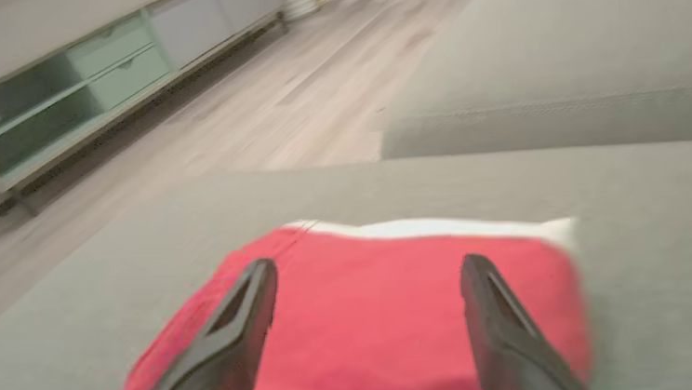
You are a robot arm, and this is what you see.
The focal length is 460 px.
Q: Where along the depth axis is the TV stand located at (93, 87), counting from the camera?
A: ~2085mm
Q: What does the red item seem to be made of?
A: It seems to be made of soft fabric.
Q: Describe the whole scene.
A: A red cloth item with a white edge lies on a grey upholstered surface that looks like a sofa, with two dark gripper fingers reaching in from the bottom. Beyond it are a pale wood-look floor and a low cabinet with light green and whitish sections. The picture is somewhat blurry.
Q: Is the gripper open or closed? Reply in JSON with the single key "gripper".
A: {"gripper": "open"}
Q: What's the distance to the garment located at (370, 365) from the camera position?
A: ~138mm
